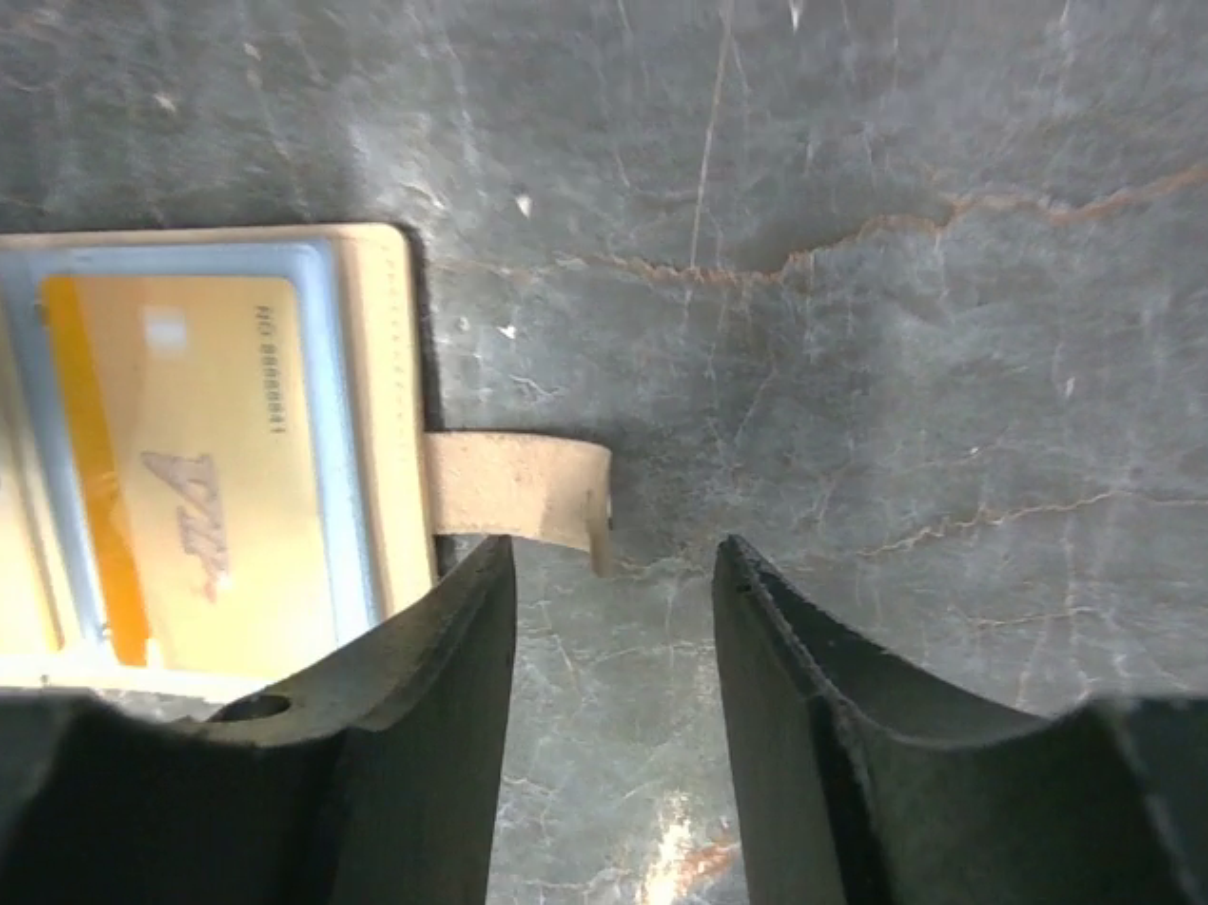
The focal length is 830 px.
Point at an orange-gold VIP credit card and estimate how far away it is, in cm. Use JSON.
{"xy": [175, 350], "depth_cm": 16.0}
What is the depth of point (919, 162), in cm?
14.3
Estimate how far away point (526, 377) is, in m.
0.16
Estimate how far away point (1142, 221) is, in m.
0.14
